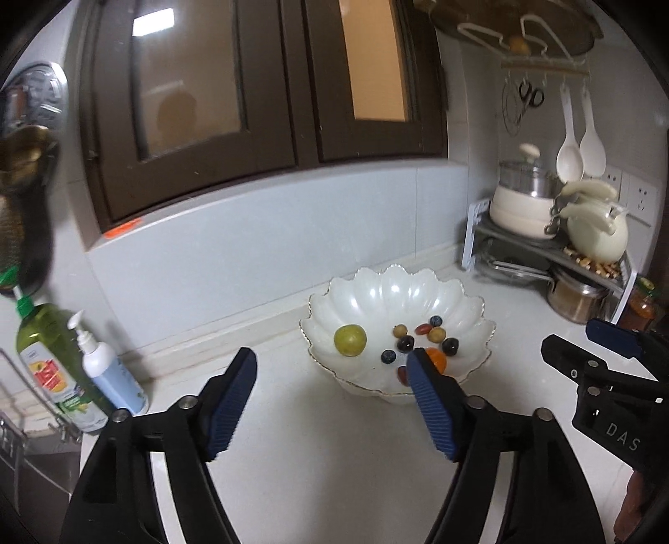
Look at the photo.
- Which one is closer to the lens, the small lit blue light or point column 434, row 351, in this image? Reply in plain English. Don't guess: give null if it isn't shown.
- null
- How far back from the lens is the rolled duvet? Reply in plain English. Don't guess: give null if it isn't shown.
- null
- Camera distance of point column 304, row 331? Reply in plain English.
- Looking through the camera, point column 304, row 331 is about 14.0 in away.
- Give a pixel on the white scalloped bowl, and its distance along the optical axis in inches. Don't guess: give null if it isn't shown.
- column 393, row 288, 18.6 in
